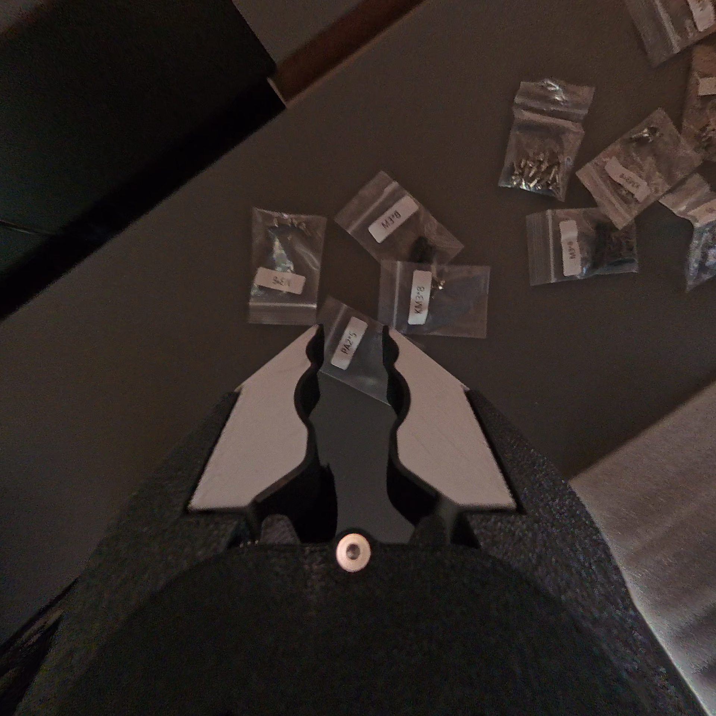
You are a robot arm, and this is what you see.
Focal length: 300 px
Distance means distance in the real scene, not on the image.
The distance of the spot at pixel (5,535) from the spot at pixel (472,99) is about 365mm.
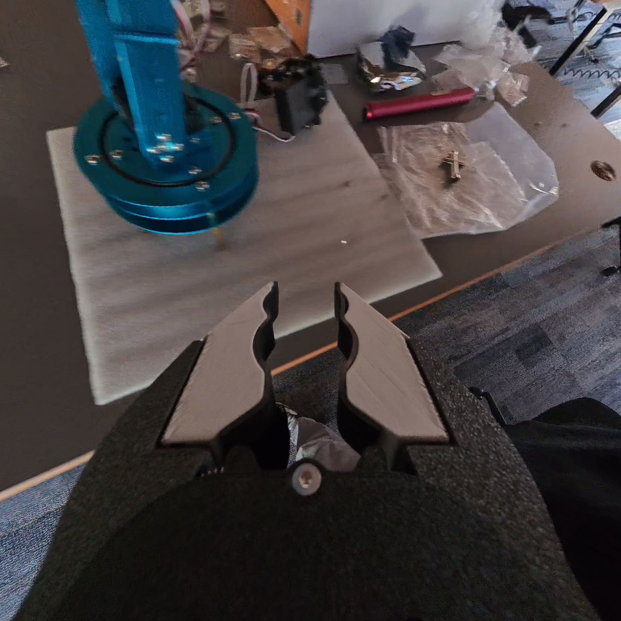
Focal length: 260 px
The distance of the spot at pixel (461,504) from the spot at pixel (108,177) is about 232mm.
